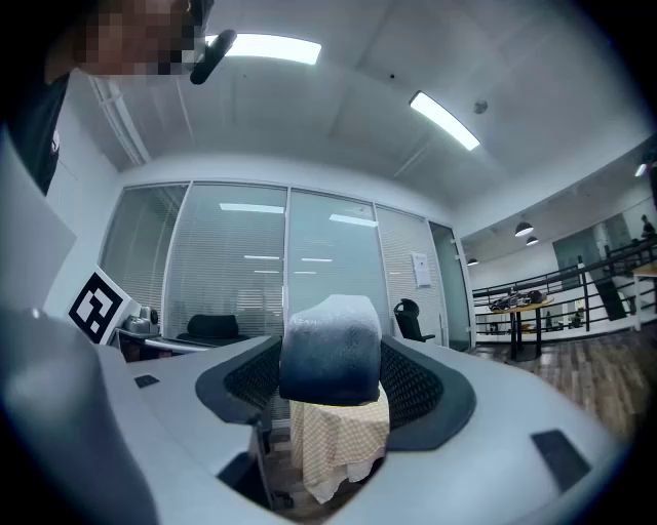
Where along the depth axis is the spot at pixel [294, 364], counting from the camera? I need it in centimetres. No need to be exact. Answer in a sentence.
The spot at pixel [294, 364] sits 8 cm from the camera.
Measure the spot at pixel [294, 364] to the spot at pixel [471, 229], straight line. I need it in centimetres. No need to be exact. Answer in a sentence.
A straight line from the spot at pixel [294, 364] to the spot at pixel [471, 229] would be 352 cm long.
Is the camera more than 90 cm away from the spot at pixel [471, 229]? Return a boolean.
true
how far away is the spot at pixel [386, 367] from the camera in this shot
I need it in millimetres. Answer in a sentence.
From the lens, the spot at pixel [386, 367] is about 79 mm away.
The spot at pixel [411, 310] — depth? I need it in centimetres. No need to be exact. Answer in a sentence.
The spot at pixel [411, 310] sits 126 cm from the camera.
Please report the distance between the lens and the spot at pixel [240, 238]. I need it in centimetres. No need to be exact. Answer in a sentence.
The spot at pixel [240, 238] has a depth from the camera of 131 cm.
